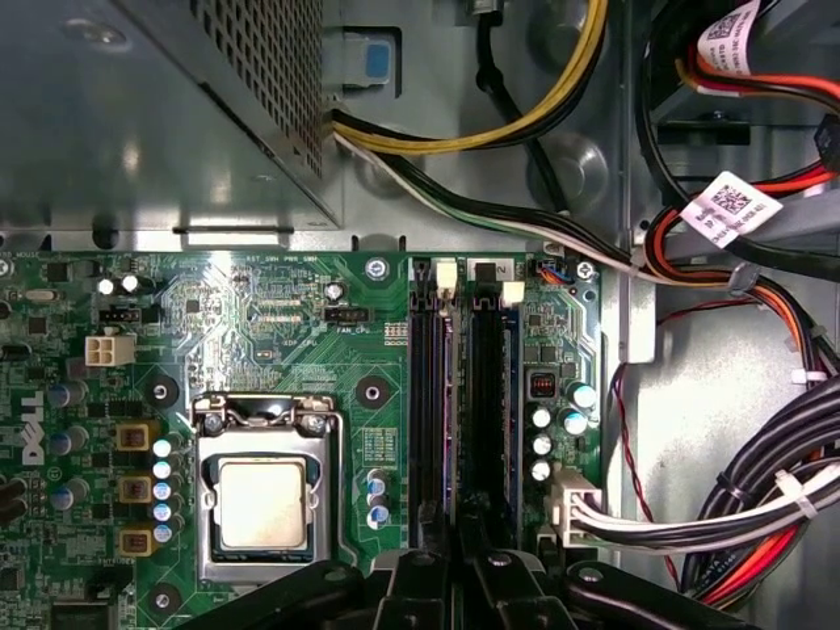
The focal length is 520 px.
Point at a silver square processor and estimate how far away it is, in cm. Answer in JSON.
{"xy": [260, 491], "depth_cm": 17.9}
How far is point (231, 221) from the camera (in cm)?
17.5
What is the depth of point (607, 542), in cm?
15.4
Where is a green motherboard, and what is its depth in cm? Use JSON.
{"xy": [114, 340], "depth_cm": 17.3}
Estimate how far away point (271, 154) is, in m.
0.10
